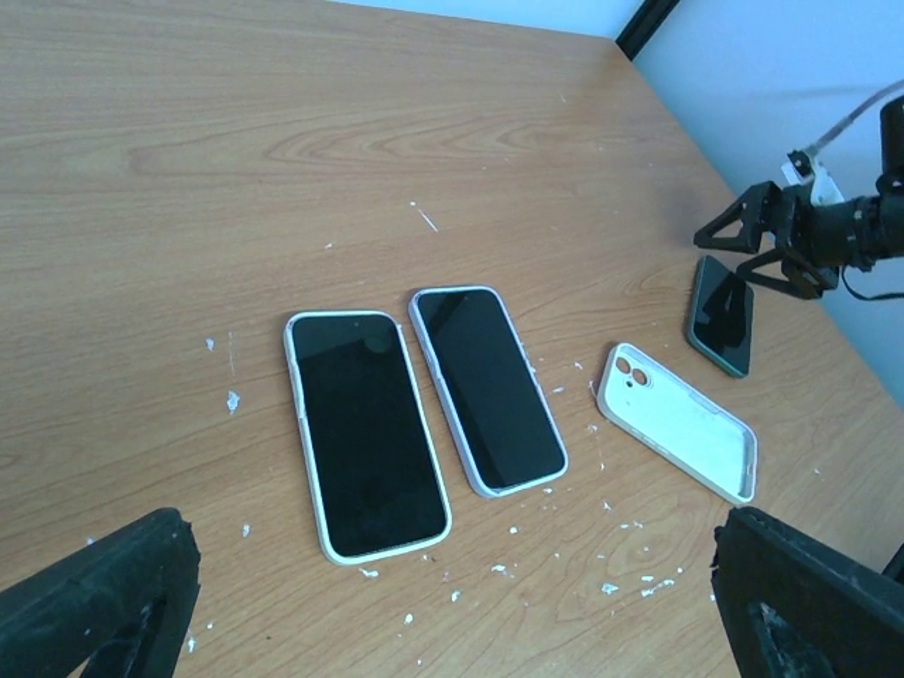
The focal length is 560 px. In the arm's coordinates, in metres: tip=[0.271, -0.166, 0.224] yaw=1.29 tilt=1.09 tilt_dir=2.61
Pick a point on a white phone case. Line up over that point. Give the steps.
White phone case: at (664, 410)
Where the gripper would land: (259, 649)
Offset right in the image ≈ 0.291 m
Offset up in the image ≈ 0.187 m
Image right, in the arm's axes = (cos(yaw), sin(yaw)) = (cos(1.29), sin(1.29)) = (0.277, 0.961)
Image up, in the arm's axes = (-sin(yaw), cos(yaw)) = (-0.961, 0.277)
Move = offset right · image right + offset up · image up = 0.291 · (0.277, 0.961) + 0.187 · (-0.961, 0.277) = (-0.099, 0.331) m
Goal = tip + move = (0.271, -0.166) + (-0.099, 0.331) = (0.172, 0.165) m
Distance to move = √((-0.099)² + 0.331²) = 0.345 m
Already lined up (within 0.02 m)? 0.345 ≥ 0.02, so no
